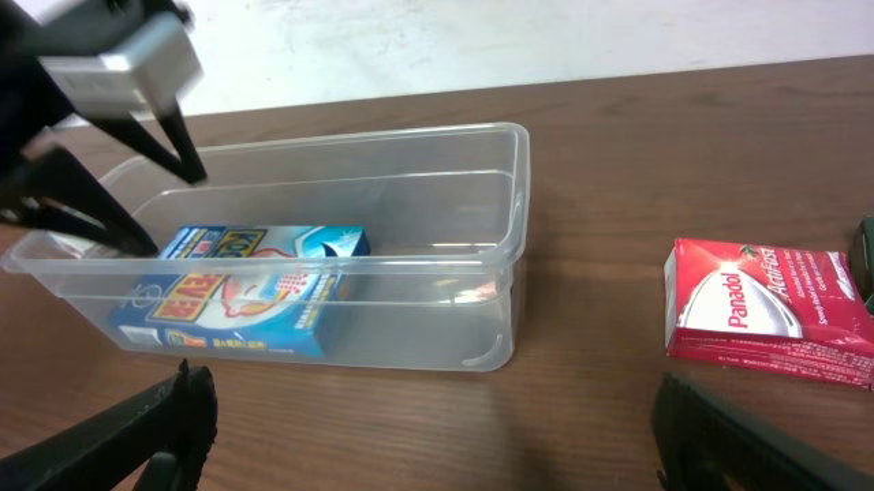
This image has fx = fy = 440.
Horizontally, the red ActiFast box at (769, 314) is offset from the gripper to the right.
The Euclidean distance from the gripper fingertips to the container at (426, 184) is 23.6 cm.
Projected onto the approach axis, the distance from the fingertips to the red ActiFast box comes to 11.3 cm.
